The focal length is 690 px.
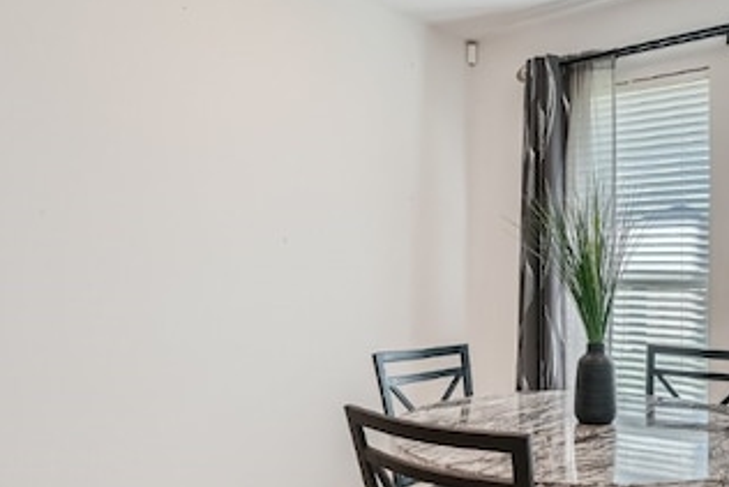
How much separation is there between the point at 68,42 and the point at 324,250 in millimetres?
1281

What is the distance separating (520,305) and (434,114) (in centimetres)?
117

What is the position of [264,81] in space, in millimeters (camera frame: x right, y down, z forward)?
(-396, -688, 3147)

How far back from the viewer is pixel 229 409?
9.91 feet

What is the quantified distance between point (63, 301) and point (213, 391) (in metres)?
0.67

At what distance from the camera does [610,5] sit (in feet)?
10.8

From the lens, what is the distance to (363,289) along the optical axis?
3485mm

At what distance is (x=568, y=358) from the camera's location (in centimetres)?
334

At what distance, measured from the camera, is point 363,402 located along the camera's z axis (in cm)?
345

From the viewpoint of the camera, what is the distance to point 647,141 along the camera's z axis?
314cm

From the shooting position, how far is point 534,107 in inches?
136

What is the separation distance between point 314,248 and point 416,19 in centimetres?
139

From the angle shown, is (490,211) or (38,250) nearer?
(38,250)

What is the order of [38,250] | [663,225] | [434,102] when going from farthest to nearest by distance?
[434,102], [663,225], [38,250]

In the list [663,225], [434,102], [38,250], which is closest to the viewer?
[38,250]

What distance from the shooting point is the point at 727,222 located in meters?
2.81

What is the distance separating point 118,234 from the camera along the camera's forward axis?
2750 millimetres

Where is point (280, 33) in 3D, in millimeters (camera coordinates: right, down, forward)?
(-335, -915, 3203)

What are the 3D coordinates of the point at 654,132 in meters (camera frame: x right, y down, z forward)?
(1.38, -0.53, 3.12)

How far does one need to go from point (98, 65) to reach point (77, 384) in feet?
3.66

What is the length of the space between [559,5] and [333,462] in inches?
97.9

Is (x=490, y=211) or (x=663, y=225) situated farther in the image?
(x=490, y=211)
